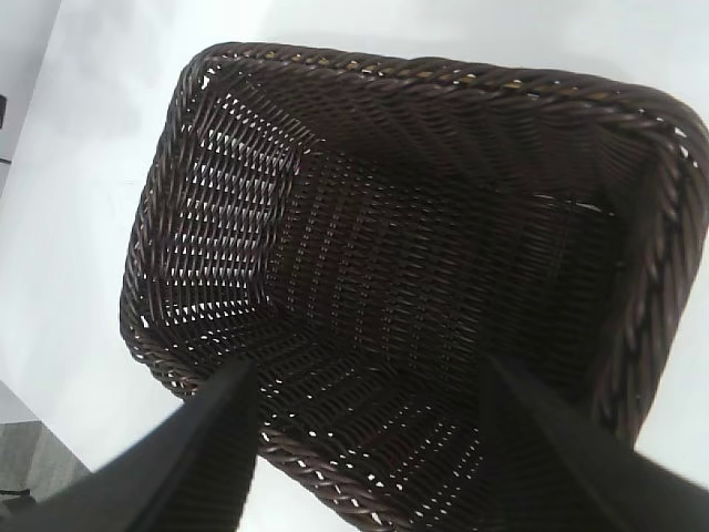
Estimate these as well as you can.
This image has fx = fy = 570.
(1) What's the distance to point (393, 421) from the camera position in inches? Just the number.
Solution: 11.7
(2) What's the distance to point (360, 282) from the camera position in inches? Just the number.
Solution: 14.7
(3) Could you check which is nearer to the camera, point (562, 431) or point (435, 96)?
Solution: point (562, 431)
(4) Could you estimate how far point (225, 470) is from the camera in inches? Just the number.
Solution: 3.9
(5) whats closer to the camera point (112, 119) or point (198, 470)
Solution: point (198, 470)
